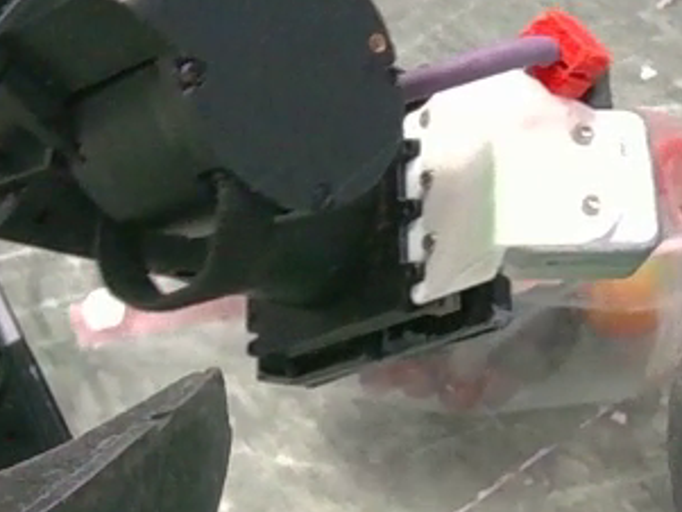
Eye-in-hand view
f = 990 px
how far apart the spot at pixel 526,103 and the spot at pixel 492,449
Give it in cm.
31.0 cm
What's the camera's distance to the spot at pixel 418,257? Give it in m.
0.276 m
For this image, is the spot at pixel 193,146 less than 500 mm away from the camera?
yes
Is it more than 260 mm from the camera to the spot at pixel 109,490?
no
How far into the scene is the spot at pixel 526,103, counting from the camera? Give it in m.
0.253 m
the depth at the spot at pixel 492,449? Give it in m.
0.525 m
